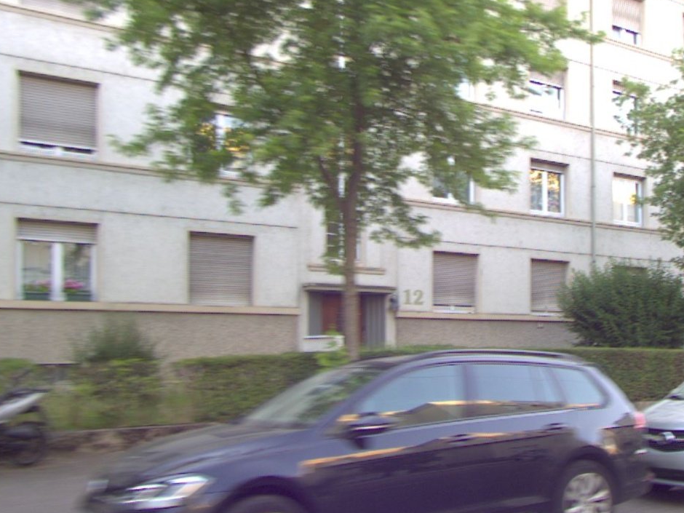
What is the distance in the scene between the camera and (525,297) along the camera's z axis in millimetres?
21597

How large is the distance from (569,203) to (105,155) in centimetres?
1388

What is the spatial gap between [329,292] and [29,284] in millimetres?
7243

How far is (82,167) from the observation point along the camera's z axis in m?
16.7

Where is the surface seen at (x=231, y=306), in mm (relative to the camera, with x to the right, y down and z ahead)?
(-2648, 1192, 17731)

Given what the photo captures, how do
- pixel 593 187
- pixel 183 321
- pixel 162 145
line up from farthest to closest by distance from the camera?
pixel 593 187 → pixel 183 321 → pixel 162 145

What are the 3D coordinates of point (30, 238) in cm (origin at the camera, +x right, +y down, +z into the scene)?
(-683, -34, 1677)

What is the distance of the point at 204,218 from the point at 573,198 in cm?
1192

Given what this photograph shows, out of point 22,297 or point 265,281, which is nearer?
point 22,297

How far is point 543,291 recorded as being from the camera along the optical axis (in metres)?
22.2

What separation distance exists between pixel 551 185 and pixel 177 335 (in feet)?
42.9

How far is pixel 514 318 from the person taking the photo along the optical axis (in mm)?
21325

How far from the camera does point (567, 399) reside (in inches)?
211

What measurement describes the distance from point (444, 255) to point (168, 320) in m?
8.04

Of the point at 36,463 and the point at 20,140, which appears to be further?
the point at 20,140

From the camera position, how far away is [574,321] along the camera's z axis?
60.7 feet

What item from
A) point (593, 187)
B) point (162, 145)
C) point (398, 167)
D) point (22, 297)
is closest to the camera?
point (162, 145)

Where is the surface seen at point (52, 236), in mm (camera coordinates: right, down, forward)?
(-6266, -361, 16517)

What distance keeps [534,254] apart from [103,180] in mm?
12620

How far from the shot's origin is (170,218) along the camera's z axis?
17363 millimetres

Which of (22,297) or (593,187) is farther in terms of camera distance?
(593,187)

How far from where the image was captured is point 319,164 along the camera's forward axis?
10397 millimetres

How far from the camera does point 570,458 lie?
5283 mm
